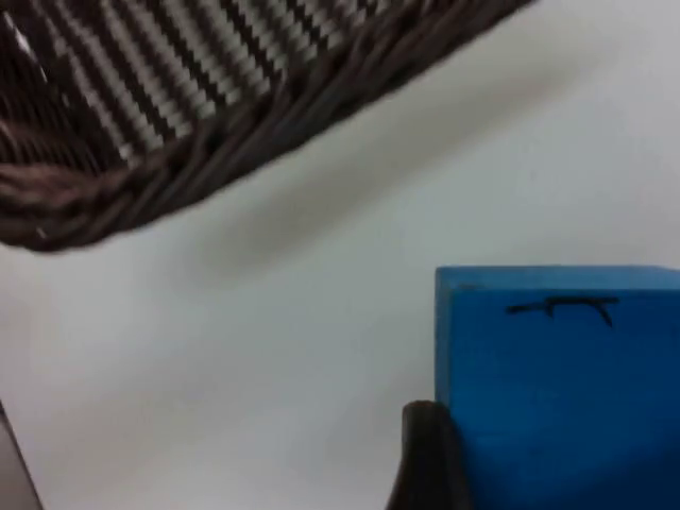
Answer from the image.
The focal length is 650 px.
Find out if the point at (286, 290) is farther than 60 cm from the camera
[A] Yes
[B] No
[B]

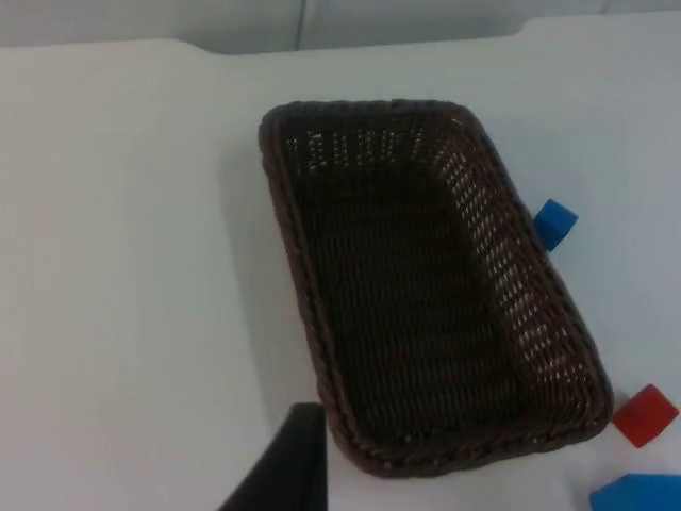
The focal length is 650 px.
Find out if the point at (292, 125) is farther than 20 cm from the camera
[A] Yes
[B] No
[A]

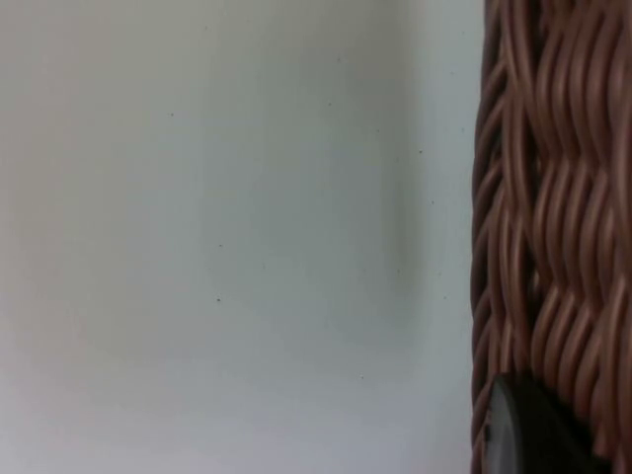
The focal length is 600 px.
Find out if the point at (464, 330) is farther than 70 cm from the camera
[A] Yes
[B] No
[B]

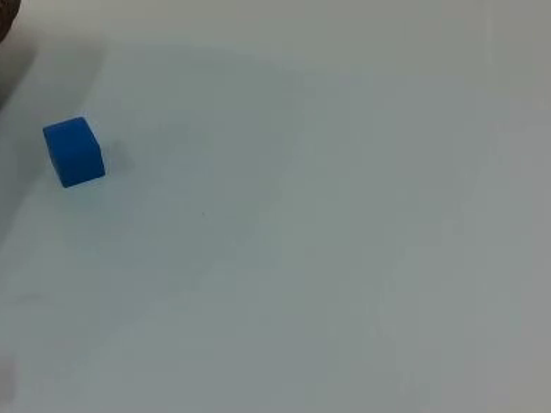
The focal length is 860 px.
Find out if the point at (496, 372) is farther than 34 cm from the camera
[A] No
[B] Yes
[B]

